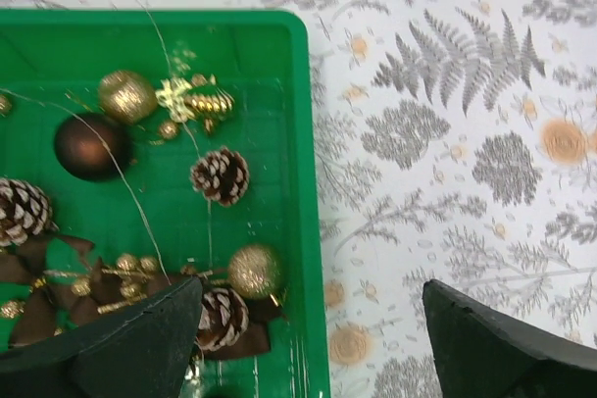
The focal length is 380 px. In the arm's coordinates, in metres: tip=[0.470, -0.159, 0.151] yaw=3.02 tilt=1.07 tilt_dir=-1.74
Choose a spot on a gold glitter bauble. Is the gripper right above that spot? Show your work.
Gold glitter bauble: pixel (127, 97)
Where the gripper would land: (298, 299)
Gap right in the image ≈ -0.121 m
Gap up in the image ≈ 0.137 m
Image right, in the arm's axes = (cos(yaw), sin(yaw)) = (cos(3.02), sin(3.02)) = (-0.993, 0.121)
Image up, in the arm's axes = (-sin(yaw), cos(yaw)) = (-0.121, -0.993)
Move = gap right × image right + gap up × image up = -0.121 × (-0.993, 0.121) + 0.137 × (-0.121, -0.993) = (0.104, -0.151) m
Target = tip + move = (0.470, -0.159) + (0.104, -0.151) = (0.574, -0.310) m
Distance to move = √(0.104² + (-0.151)²) = 0.183 m
Lined up (within 0.02 m)? 0.183 ≥ 0.02, so no
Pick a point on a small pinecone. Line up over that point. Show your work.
Small pinecone: pixel (221, 175)
Where the gripper would land: (298, 299)
Gap right in the image ≈ -0.053 m
Gap up in the image ≈ 0.081 m
Image right, in the arm's axes = (cos(yaw), sin(yaw)) = (cos(3.02), sin(3.02)) = (-0.993, 0.121)
Image up, in the arm's axes = (-sin(yaw), cos(yaw)) = (-0.121, -0.993)
Move = gap right × image right + gap up × image up = -0.053 × (-0.993, 0.121) + 0.081 × (-0.121, -0.993) = (0.043, -0.087) m
Target = tip + move = (0.470, -0.159) + (0.043, -0.087) = (0.513, -0.246) m
Distance to move = √(0.043² + (-0.087)²) = 0.097 m
Lined up before the move (within 0.02 m)? 0.097 ≥ 0.02, so no
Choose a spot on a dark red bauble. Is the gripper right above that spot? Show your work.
Dark red bauble: pixel (81, 152)
Where the gripper would land: (298, 299)
Gap right in the image ≈ -0.142 m
Gap up in the image ≈ 0.091 m
Image right, in the arm's axes = (cos(yaw), sin(yaw)) = (cos(3.02), sin(3.02)) = (-0.993, 0.121)
Image up, in the arm's axes = (-sin(yaw), cos(yaw)) = (-0.121, -0.993)
Move = gap right × image right + gap up × image up = -0.142 × (-0.993, 0.121) + 0.091 × (-0.121, -0.993) = (0.130, -0.108) m
Target = tip + move = (0.470, -0.159) + (0.130, -0.108) = (0.600, -0.267) m
Distance to move = √(0.130² + (-0.108)²) = 0.169 m
Lined up (within 0.02 m)? 0.169 ≥ 0.02, so no
